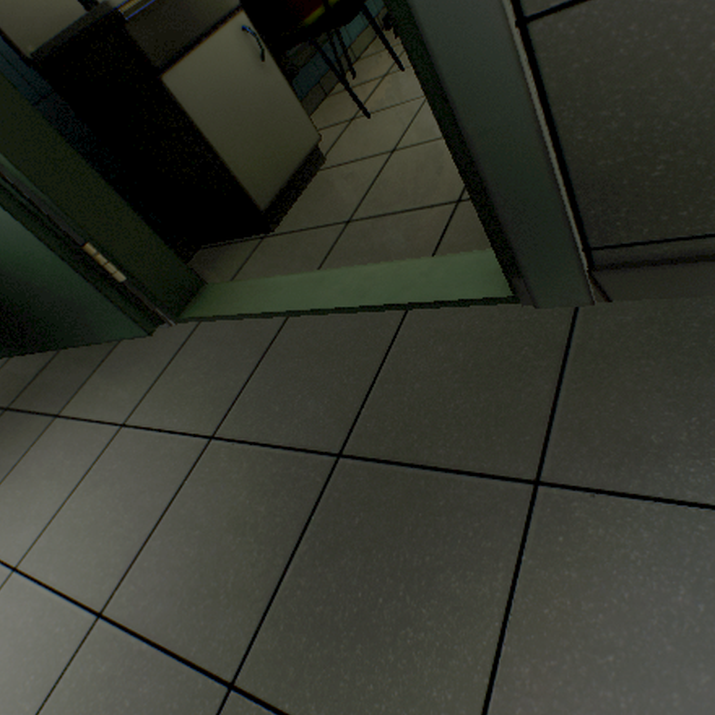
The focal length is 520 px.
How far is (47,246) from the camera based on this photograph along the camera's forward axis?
1936mm

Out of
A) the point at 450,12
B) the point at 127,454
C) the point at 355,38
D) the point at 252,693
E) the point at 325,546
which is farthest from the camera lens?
the point at 355,38

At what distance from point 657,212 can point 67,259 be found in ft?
6.31

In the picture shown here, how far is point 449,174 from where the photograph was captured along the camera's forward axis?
193 cm

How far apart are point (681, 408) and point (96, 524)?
5.20 ft

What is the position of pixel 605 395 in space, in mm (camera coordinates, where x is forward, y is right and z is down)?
(1017, 509, 77)

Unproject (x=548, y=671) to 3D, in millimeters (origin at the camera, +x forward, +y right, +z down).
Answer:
(786, 294, 478)

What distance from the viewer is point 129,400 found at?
2034 mm

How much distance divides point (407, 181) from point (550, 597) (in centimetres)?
165

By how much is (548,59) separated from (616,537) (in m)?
0.81

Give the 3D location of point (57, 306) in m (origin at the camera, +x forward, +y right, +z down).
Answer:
(2.28, -1.22, -0.22)

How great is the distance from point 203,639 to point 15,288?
69.7 inches

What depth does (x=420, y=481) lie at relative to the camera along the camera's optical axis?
3.69 ft

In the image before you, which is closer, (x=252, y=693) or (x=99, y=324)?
(x=252, y=693)

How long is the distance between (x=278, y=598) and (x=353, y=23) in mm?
3853

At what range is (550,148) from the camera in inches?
36.4

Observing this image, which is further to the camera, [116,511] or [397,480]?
[116,511]

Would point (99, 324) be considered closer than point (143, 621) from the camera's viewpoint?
No

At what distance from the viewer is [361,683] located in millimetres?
930

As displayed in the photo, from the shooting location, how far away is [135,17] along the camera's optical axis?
5.86 ft

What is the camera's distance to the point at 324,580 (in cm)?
110

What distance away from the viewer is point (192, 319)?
2178 millimetres

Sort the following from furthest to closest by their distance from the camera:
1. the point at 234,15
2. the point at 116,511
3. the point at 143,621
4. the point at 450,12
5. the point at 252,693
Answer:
the point at 234,15, the point at 116,511, the point at 143,621, the point at 252,693, the point at 450,12
